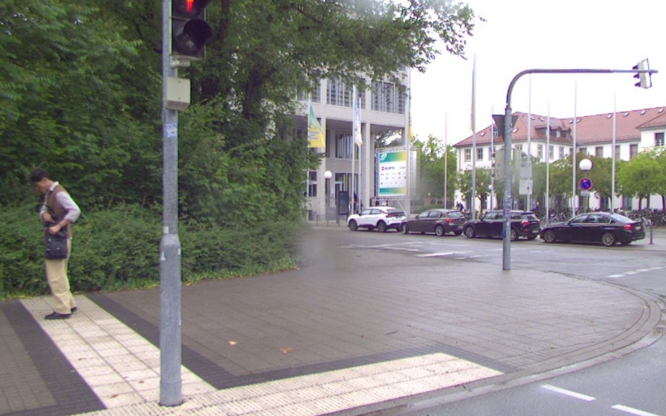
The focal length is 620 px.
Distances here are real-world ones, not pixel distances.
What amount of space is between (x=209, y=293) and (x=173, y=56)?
18.5 feet

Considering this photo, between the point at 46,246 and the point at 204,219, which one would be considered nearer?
the point at 46,246

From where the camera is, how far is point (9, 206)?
1060 cm

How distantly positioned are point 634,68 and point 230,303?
1515 cm

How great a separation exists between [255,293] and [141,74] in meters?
11.3

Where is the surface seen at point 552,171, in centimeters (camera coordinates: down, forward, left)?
(-308, 5386, -1907)

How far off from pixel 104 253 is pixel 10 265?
1.51 m

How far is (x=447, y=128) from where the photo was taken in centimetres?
5814

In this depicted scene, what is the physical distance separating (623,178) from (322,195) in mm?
24714

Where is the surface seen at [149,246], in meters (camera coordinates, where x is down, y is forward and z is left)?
(0.64, 10.60, 3.17)

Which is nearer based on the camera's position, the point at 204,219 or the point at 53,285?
the point at 53,285

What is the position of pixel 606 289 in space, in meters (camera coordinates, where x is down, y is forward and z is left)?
(1.53, 12.16, -5.36)

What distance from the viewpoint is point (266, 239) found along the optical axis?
13092 millimetres

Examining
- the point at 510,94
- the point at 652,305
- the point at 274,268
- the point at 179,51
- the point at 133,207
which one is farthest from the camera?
the point at 510,94

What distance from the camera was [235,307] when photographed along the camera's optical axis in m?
8.79

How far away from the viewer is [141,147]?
12499 millimetres

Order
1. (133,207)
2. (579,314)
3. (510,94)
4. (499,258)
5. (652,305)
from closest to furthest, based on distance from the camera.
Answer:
(579,314) < (652,305) < (133,207) < (510,94) < (499,258)

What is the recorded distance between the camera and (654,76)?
62.7ft

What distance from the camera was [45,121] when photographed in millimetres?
9829

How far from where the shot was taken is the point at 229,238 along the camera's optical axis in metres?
12.0

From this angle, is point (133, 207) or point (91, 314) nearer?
point (91, 314)

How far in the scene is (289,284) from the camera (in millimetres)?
11011

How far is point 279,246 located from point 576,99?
34.1 m
